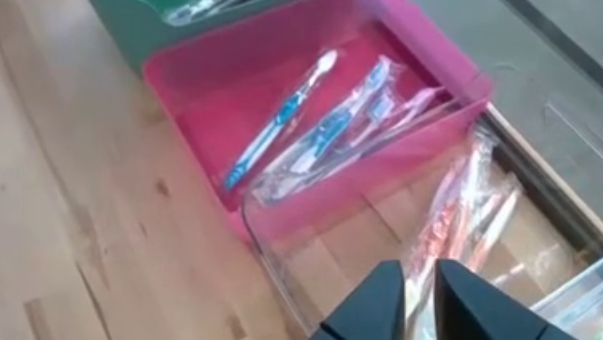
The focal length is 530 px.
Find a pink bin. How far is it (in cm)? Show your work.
Location: (223, 79)
Endpoints: (197, 159), (438, 31)
Size in the image = √((438 − 197)² + (159 − 31)²) = 273 px
Actual size ≈ 25.5 cm
Distance from the camera = focal length × actual size ÷ size in the image = 530 × 25.5 ÷ 273 = 49.5 cm
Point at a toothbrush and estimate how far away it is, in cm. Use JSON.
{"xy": [287, 113], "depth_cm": 48.9}
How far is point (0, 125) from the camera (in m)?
0.470
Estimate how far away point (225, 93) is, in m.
0.508
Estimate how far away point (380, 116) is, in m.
0.493
